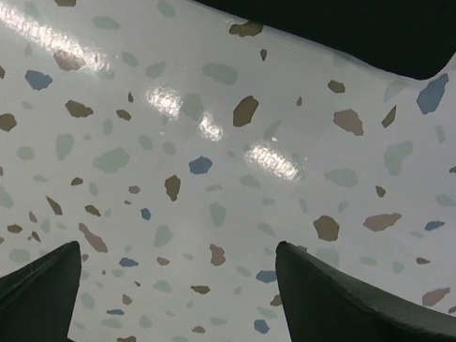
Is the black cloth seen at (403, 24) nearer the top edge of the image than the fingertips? yes
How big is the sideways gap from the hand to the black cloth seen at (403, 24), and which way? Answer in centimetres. 11.6 to the right
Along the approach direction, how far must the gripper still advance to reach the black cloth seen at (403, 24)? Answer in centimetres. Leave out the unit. 11.0
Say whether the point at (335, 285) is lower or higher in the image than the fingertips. lower
